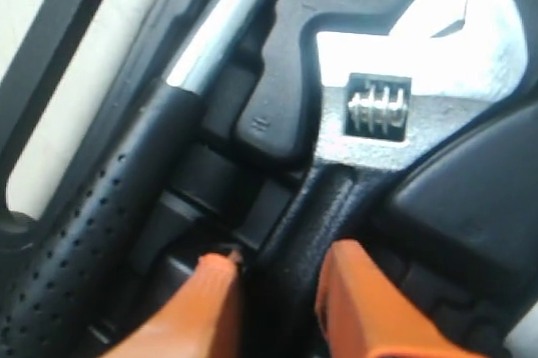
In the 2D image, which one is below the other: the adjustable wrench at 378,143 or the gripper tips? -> The gripper tips appear below the adjustable wrench at 378,143 in the 2D image.
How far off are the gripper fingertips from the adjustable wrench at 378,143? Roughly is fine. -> My estimate: 40 millimeters.
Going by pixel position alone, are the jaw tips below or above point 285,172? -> In the photo, the jaw tips are below point 285,172.
